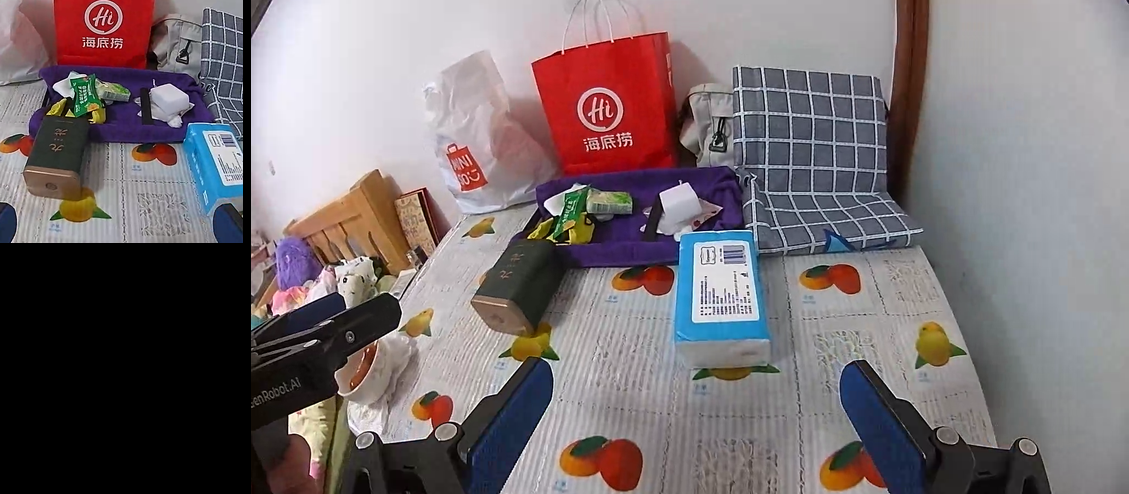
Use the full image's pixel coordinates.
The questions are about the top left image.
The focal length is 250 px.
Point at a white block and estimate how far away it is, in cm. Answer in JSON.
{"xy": [170, 95], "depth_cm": 48.7}
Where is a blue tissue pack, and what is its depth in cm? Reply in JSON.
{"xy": [222, 166], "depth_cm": 35.9}
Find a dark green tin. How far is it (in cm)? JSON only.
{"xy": [58, 158], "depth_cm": 34.1}
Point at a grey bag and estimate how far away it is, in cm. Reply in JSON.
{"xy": [176, 45], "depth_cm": 58.7}
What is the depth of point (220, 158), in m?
0.371
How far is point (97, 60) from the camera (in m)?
0.592
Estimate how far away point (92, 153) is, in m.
0.435
